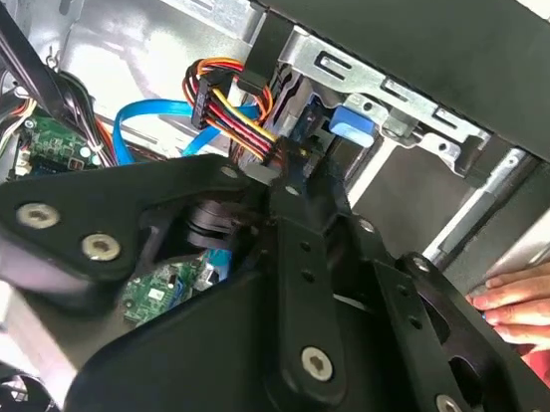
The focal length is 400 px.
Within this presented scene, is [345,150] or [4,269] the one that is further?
[345,150]

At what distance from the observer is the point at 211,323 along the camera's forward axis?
0.07m

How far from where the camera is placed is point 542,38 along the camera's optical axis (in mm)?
120

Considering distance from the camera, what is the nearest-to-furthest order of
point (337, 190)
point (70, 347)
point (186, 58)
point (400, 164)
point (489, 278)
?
point (70, 347) < point (337, 190) < point (400, 164) < point (186, 58) < point (489, 278)

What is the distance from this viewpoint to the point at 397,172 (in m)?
0.26

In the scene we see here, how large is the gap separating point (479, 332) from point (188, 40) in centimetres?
26.1

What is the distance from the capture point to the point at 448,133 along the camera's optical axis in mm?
142

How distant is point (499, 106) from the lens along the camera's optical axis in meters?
0.13

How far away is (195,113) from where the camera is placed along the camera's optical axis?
158 millimetres

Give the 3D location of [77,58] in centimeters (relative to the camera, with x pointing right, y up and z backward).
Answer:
(-14.3, 10.7, -28.1)

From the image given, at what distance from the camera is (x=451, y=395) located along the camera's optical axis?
0.227ft

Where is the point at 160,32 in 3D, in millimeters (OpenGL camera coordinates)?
(-81, 123, -275)

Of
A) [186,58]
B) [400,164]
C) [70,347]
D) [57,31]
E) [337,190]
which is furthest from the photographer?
[186,58]

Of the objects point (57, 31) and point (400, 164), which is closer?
point (57, 31)

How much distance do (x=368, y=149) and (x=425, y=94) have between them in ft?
0.13

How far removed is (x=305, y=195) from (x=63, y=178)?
2.58 inches

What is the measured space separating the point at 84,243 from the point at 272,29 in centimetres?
8.7

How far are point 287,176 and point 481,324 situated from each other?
0.07m

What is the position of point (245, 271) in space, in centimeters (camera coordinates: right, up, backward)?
(-0.6, -1.4, -8.7)

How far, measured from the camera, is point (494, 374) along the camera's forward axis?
0.287ft

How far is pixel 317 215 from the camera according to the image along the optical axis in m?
0.13

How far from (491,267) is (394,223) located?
2.93 inches

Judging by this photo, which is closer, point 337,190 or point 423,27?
point 423,27
